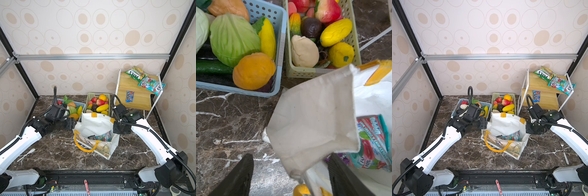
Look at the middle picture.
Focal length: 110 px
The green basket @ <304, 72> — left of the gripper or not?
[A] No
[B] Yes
A
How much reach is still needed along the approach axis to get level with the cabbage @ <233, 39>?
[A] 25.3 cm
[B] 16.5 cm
B
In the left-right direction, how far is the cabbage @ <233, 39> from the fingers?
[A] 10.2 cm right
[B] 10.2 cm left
B
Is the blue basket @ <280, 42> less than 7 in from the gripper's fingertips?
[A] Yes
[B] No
B
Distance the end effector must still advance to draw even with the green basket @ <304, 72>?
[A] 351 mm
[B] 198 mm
B
